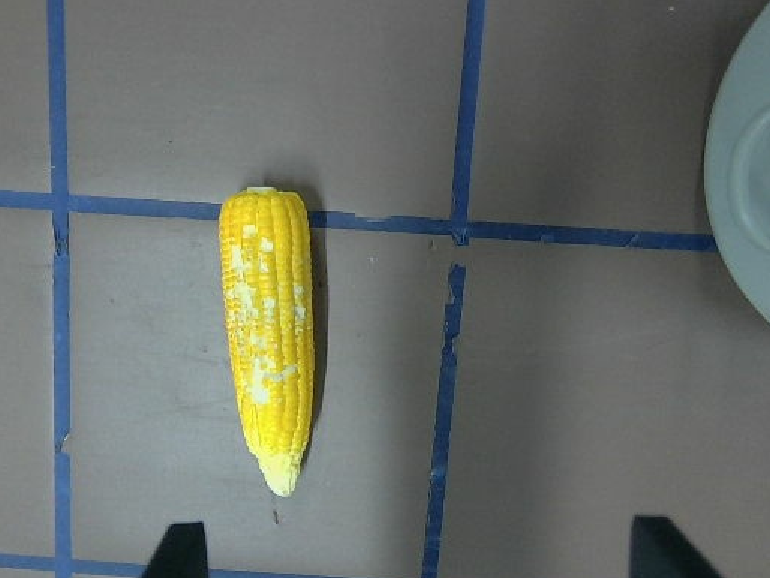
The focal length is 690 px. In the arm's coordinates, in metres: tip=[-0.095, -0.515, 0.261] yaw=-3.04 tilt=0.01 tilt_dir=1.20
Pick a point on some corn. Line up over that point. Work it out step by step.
Corn: pixel (262, 220)
Spot straight below the gripper: (385, 326)
Offset right in the picture ≈ -0.064 m
Offset up in the picture ≈ 0.068 m
Picture right, in the arm's axes = (cos(yaw), sin(yaw)) = (cos(-3.04), sin(-3.04)) = (-0.995, -0.101)
Picture up, in the arm's axes = (-sin(yaw), cos(yaw)) = (0.101, -0.995)
Move = offset right × picture right + offset up × picture up = -0.064 × (-0.995, -0.101) + 0.068 × (0.101, -0.995) = (0.071, -0.061) m
Goal = tip + move = (-0.095, -0.515) + (0.071, -0.061) = (-0.024, -0.576) m
Length of the move = √(0.071² + (-0.061)²) = 0.094 m
Already lined up (within 0.02 m)? 0.094 ≥ 0.02, so no
